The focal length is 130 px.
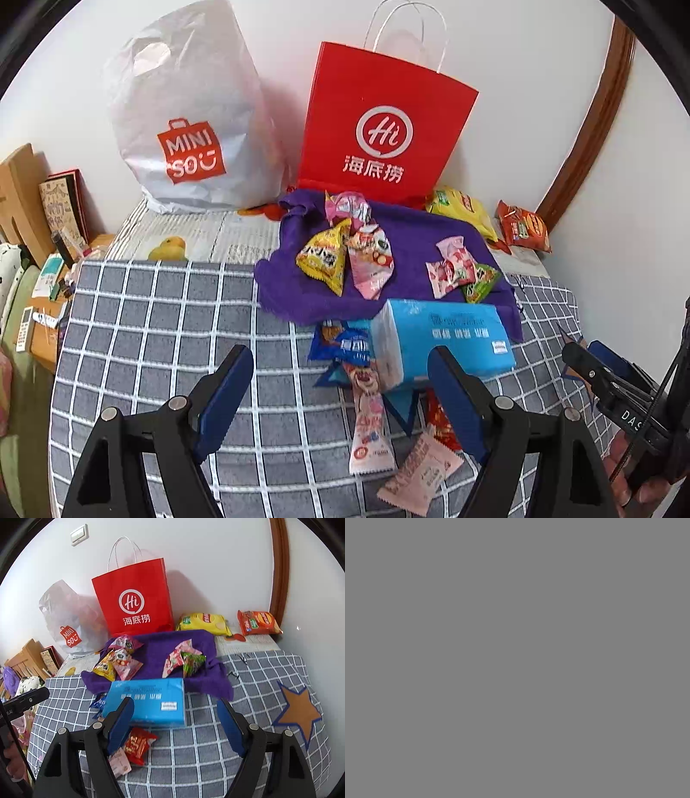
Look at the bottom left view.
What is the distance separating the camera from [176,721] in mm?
199

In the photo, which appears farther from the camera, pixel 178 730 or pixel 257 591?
pixel 257 591

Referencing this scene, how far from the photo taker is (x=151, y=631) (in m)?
0.428

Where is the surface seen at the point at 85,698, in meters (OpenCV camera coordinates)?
(-0.253, 0.097, 0.303)

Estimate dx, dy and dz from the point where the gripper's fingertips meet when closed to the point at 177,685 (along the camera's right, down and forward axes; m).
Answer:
(0.003, 0.002, 0.109)

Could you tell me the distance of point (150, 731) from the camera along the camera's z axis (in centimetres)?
23.4

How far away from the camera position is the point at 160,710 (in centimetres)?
20.7

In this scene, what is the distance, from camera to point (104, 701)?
267mm

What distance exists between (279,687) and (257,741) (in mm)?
297

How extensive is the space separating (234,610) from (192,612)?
7.17 inches

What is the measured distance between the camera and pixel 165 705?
213mm

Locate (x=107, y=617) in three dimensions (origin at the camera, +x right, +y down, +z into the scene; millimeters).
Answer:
(-230, -161, 394)

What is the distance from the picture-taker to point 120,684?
253mm

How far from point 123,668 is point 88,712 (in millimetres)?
152

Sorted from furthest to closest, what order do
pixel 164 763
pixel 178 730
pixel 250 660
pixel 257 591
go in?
pixel 257 591
pixel 250 660
pixel 178 730
pixel 164 763

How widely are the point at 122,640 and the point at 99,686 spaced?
14.9 centimetres

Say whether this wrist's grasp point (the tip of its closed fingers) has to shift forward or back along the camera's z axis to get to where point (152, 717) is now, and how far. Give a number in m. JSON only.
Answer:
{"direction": "forward", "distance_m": 0.073}

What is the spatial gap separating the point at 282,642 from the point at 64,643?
3.106ft

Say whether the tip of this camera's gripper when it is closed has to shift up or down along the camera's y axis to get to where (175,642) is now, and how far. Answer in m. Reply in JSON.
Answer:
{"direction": "up", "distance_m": 0.108}

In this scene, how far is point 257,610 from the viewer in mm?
479

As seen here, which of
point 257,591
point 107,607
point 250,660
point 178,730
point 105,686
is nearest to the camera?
point 178,730

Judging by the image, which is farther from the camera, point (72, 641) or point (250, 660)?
point (72, 641)

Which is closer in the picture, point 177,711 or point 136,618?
point 177,711

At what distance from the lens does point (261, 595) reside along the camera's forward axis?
0.432 meters

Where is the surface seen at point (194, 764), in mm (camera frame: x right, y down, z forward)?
(34, 171, 180)

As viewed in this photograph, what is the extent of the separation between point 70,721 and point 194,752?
319 millimetres

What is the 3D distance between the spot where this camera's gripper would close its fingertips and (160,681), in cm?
12.1
